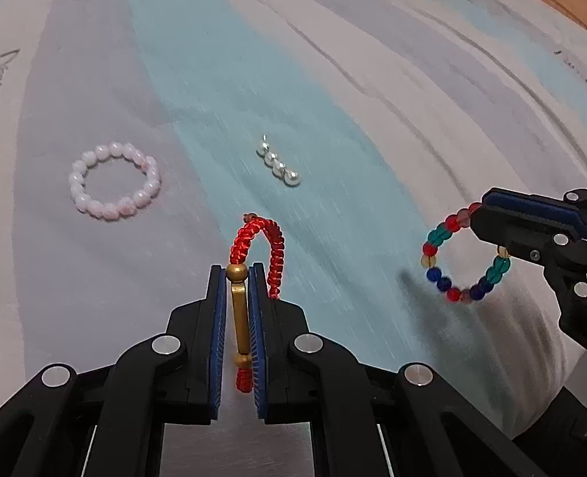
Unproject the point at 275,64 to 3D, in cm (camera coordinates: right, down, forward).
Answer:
(-1.5, -18.1, 33.8)

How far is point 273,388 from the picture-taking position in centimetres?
7.4

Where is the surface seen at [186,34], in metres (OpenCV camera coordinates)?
(-0.124, -0.247, 0.364)

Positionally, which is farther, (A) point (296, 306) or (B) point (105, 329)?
(B) point (105, 329)

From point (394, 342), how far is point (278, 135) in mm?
180

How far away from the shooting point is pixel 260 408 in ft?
0.244

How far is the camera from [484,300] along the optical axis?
228mm

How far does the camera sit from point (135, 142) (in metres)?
0.256

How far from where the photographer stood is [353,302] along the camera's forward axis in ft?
0.715

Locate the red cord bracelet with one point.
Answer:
(259, 245)

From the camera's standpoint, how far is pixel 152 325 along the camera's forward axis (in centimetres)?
18.7

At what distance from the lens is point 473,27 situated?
0.496m

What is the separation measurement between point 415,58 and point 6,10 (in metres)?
0.739

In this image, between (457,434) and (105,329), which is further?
(105,329)

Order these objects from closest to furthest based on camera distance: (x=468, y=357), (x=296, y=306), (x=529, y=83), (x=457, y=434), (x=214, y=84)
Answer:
(x=457, y=434) < (x=296, y=306) < (x=468, y=357) < (x=214, y=84) < (x=529, y=83)

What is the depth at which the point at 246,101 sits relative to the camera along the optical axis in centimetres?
29.7

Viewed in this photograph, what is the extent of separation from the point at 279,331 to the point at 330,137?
22.3 cm

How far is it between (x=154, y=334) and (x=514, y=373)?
240 millimetres
